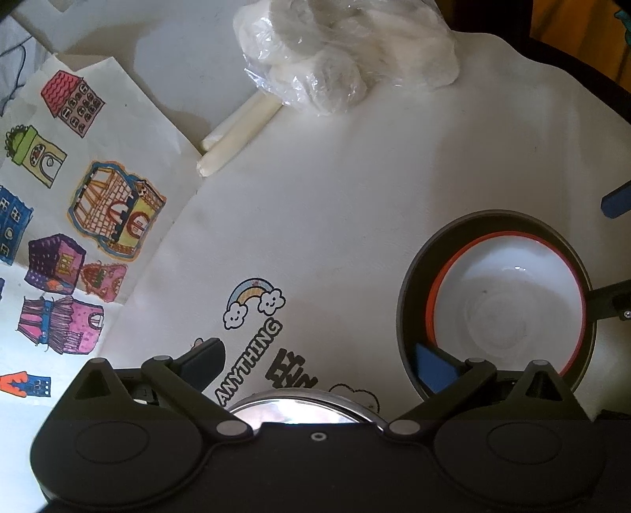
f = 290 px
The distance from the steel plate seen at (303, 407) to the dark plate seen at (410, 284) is 4.0 in.
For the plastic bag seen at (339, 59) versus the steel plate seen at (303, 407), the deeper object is the plastic bag.
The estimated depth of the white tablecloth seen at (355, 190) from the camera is 9.5 in.
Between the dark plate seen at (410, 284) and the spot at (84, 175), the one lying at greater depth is the spot at (84, 175).
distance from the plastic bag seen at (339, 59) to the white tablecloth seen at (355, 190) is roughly 5.0 in
